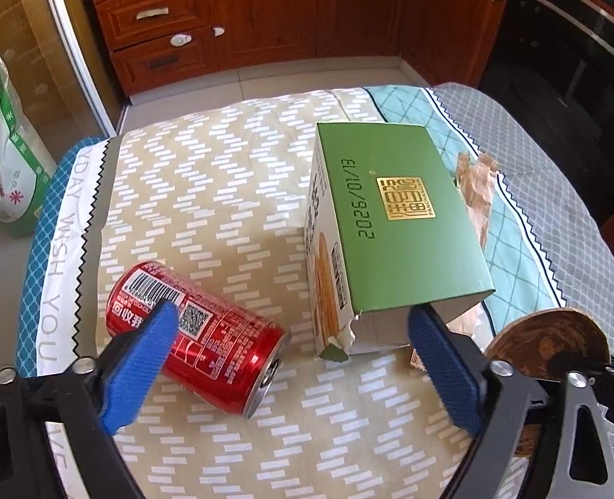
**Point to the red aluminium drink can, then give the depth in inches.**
(x=199, y=336), 5.2 inches

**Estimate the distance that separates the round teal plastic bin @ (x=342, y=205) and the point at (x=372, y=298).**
not in frame

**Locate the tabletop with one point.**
(x=209, y=176)

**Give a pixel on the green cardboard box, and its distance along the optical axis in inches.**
(x=395, y=221), 4.5 inches

